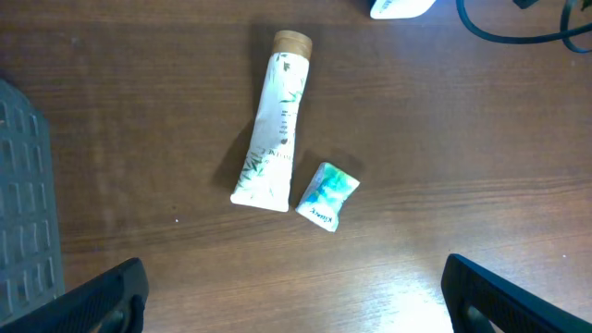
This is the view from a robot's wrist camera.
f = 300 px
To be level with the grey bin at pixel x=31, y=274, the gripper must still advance 12.3 cm.
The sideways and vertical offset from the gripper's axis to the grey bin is 23.4 cm left and 12.8 cm down.
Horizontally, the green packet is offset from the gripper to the right.
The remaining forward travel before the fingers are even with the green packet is 24.5 cm.
